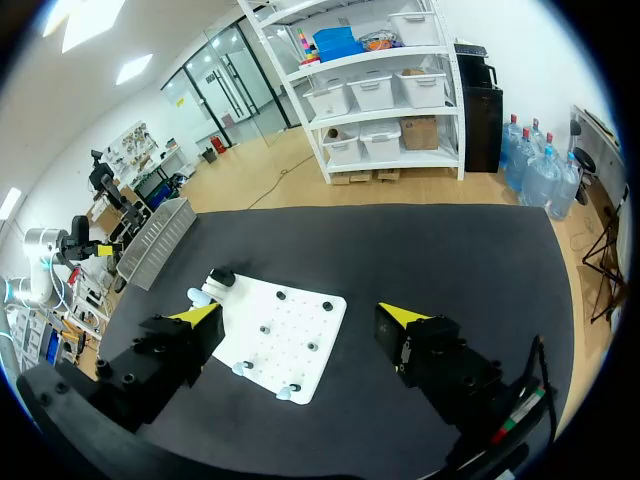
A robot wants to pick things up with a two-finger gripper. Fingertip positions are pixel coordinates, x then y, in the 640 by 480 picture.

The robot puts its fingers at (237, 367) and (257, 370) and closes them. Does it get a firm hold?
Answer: Yes

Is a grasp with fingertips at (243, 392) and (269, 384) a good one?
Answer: No

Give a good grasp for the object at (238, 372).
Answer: [[246, 381], [247, 356]]

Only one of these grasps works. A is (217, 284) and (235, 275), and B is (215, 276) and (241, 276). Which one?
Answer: B

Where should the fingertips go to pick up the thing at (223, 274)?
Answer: [[210, 284], [243, 270]]

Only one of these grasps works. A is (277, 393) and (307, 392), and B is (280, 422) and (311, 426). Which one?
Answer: A

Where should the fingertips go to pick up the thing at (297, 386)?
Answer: [[286, 410], [297, 373]]

